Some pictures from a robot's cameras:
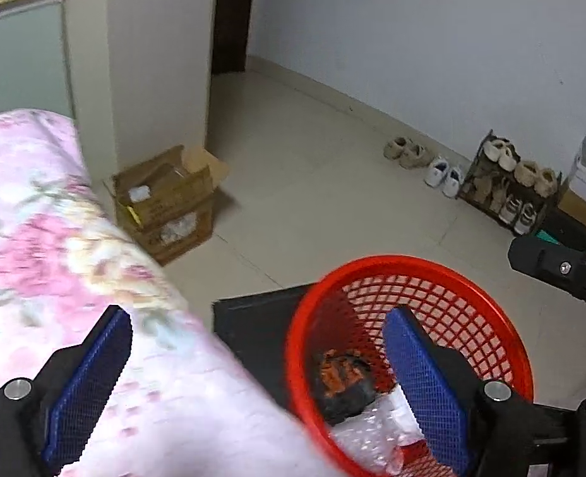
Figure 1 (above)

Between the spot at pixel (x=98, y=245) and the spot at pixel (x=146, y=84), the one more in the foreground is the spot at pixel (x=98, y=245).
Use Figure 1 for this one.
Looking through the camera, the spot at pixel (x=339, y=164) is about 1667 millimetres away.
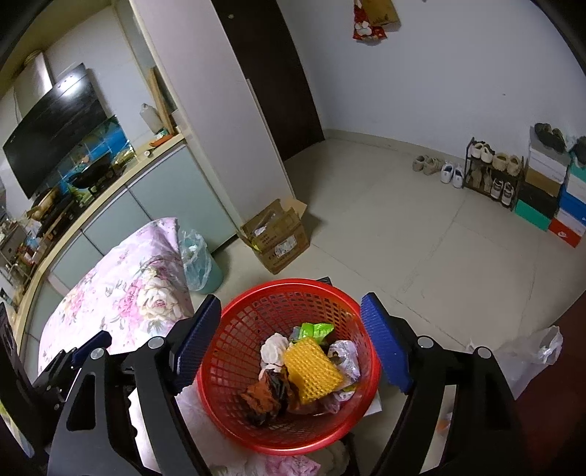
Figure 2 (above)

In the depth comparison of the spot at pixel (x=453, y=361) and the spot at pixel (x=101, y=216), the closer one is the spot at pixel (x=453, y=361).
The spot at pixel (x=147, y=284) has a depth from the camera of 331 millimetres.
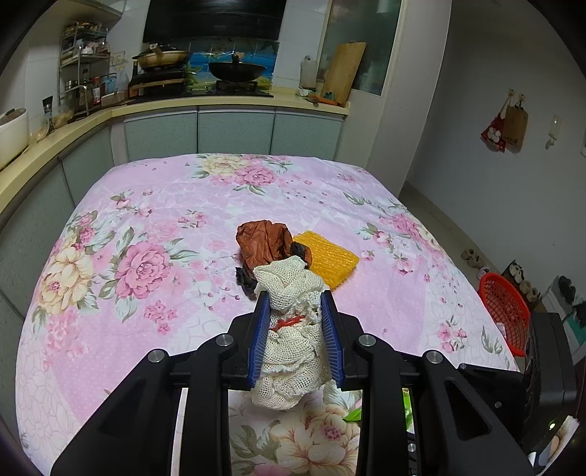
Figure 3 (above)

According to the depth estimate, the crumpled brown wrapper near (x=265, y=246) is 221 millimetres from the camera.
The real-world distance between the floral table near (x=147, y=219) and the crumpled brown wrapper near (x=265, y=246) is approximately 191 millimetres.
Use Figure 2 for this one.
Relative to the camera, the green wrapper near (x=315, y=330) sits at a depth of 294 millimetres.
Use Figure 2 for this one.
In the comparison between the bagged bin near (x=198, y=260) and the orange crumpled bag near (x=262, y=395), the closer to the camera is the orange crumpled bag.
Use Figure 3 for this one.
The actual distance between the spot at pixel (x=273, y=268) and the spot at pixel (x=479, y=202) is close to 2224 millimetres.
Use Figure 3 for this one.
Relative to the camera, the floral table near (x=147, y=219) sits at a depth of 272 millimetres.
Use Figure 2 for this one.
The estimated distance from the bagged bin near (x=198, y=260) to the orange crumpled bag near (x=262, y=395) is 951 millimetres.
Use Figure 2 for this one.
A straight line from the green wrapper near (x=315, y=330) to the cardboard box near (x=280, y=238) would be 803 millimetres long.
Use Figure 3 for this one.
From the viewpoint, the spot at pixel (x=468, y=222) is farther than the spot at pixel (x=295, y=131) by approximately 617 millimetres.
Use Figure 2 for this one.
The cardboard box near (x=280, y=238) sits 1081 millimetres from the camera.
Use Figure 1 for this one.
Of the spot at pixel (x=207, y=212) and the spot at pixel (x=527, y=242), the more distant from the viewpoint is the spot at pixel (x=207, y=212).
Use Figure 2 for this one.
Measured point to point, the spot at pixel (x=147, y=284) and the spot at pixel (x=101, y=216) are 918 millimetres apart.
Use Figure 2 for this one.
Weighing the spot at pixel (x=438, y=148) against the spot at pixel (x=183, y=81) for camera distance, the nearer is the spot at pixel (x=183, y=81).
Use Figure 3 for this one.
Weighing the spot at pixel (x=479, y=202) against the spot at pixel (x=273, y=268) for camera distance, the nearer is the spot at pixel (x=273, y=268).
